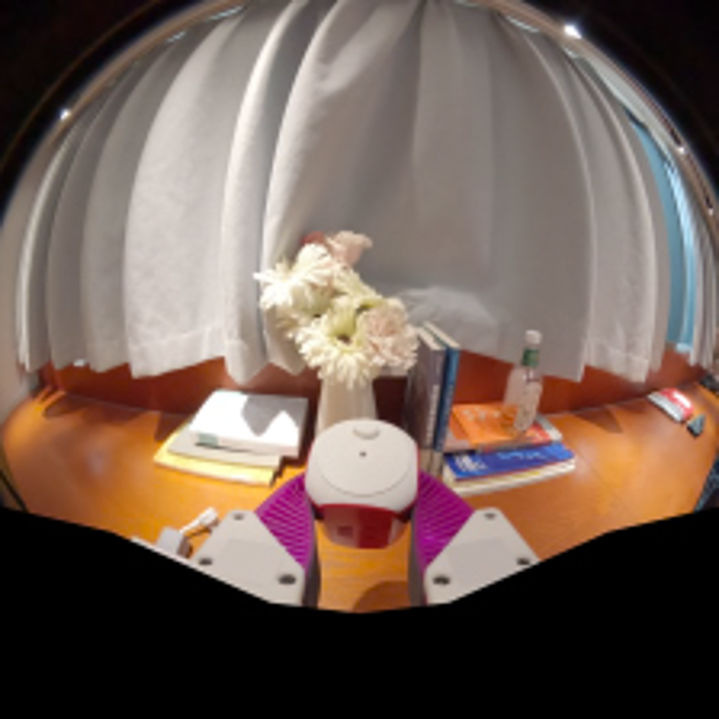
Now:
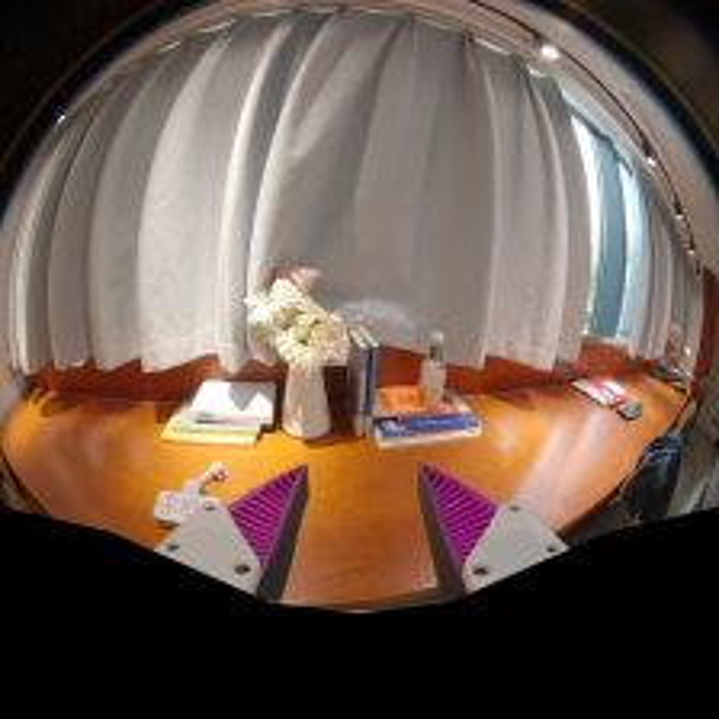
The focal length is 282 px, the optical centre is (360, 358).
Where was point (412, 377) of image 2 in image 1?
[495, 392]
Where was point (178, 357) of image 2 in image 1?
[176, 359]
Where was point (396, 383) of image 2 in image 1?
[472, 401]
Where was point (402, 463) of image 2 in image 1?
hidden
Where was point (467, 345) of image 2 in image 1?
[565, 349]
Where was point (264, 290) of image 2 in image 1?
[285, 261]
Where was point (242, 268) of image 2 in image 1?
[254, 231]
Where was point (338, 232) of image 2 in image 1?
[392, 192]
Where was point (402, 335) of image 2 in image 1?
[481, 335]
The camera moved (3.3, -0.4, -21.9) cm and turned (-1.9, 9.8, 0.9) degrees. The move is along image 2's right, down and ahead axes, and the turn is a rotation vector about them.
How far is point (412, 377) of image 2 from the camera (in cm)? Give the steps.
Same point in image 1: (495, 392)
Lens distortion: too large to triangulate
Depth ≈ 87.3 cm
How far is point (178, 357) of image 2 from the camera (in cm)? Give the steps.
Same point in image 1: (176, 359)
Lens distortion: too large to triangulate
Depth ≈ 62.4 cm
